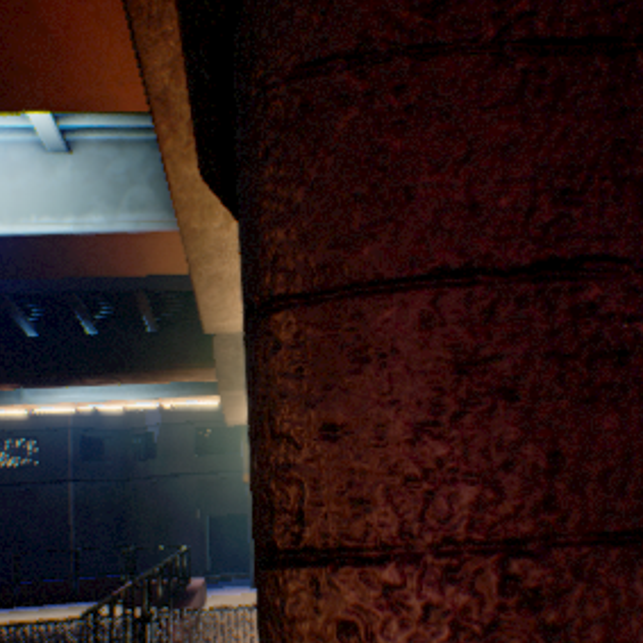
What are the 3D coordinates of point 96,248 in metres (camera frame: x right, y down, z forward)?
(-3.54, -1.08, 11.64)

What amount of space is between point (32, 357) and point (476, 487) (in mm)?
22193

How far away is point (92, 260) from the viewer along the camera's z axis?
39.8 ft

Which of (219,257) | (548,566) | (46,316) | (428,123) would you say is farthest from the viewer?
(46,316)

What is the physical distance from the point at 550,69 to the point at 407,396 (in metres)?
0.59

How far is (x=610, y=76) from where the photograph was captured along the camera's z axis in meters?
1.25

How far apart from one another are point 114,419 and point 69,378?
902 inches

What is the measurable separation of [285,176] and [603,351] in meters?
0.59

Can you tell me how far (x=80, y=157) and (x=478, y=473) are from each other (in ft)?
36.8

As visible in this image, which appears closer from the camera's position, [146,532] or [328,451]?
[328,451]

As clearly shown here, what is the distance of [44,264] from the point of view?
12.2 m

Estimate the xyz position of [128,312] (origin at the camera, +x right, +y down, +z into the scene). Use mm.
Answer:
(-5619, -155, 21318)

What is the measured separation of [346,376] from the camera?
1.14 meters

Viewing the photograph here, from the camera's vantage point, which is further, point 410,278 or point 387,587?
point 410,278

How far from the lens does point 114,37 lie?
6712 mm

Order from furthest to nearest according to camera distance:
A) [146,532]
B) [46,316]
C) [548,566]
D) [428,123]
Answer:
[146,532] > [46,316] > [428,123] > [548,566]

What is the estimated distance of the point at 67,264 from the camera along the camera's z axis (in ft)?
40.2

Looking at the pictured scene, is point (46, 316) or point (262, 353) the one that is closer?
point (262, 353)

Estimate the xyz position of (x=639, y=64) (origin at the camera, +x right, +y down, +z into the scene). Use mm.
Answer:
(530, -419, 1262)

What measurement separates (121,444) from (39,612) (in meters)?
17.5

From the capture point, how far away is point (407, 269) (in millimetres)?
1157

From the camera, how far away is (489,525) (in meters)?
1.05

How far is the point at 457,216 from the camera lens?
117cm
